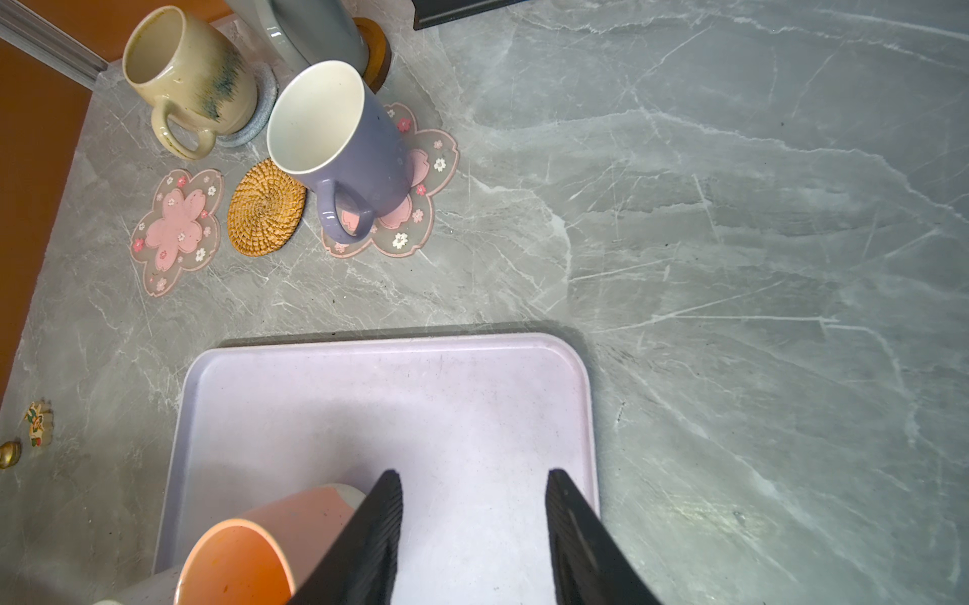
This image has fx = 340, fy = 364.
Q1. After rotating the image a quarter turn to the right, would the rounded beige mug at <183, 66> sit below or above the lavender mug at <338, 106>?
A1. above

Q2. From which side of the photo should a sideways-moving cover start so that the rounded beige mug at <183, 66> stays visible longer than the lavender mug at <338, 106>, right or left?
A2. right

